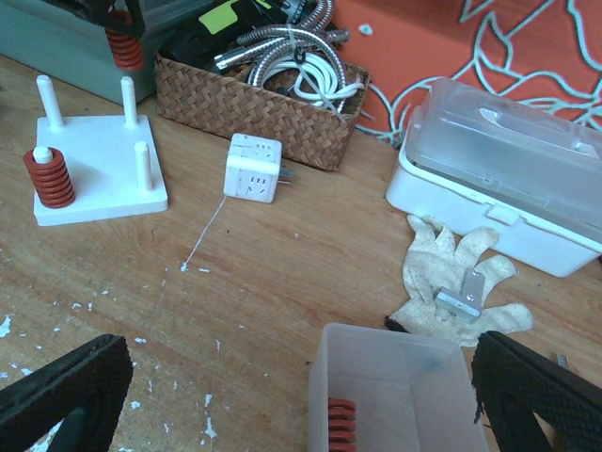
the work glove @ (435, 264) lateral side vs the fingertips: right
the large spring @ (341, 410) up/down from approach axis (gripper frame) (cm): down: 16.7
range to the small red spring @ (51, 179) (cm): 31.7
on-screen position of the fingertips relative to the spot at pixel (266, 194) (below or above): below
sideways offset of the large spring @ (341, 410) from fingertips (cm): right: 2.9
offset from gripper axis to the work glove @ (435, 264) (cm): right: 15.3, down: 15.7
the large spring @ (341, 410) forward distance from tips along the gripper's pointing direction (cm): 10.5
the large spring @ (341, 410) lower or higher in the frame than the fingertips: lower
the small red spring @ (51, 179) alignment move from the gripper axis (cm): left: 22.2, down: 3.5
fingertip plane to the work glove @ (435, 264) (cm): 28.6
